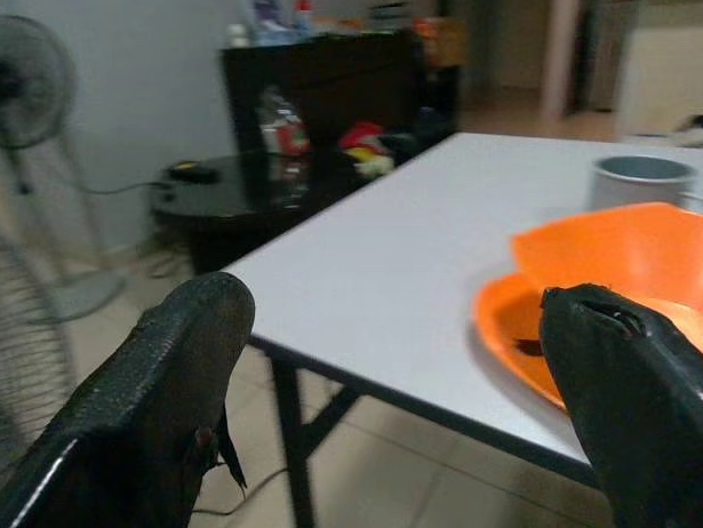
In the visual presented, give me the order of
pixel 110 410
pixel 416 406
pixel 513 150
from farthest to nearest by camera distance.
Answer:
pixel 513 150 → pixel 416 406 → pixel 110 410

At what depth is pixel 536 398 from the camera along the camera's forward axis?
0.996 ft

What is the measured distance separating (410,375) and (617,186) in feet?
0.860

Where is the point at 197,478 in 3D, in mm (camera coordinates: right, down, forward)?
(-25, 34, 74)

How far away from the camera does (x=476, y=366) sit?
1.111 feet

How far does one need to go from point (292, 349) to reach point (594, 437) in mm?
321

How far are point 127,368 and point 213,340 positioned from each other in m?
0.017

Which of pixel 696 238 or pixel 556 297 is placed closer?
pixel 556 297

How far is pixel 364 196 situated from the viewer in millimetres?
675

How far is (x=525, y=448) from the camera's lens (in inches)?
11.04

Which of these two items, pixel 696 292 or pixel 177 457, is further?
pixel 696 292

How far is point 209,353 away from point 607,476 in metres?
0.068

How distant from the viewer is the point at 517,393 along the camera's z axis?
0.310m

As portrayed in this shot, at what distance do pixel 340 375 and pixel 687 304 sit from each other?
0.897ft

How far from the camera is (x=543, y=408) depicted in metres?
0.296

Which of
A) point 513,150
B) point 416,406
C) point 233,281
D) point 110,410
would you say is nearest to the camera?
point 110,410

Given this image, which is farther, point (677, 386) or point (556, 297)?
point (556, 297)

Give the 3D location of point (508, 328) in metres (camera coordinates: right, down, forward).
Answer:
(0.117, 0.048, 0.346)

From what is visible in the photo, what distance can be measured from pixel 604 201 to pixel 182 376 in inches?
17.95

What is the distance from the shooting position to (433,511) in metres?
0.881

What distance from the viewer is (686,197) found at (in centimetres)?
40.8

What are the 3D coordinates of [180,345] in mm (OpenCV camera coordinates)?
(-25, 12, 69)

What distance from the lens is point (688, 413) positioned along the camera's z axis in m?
0.061
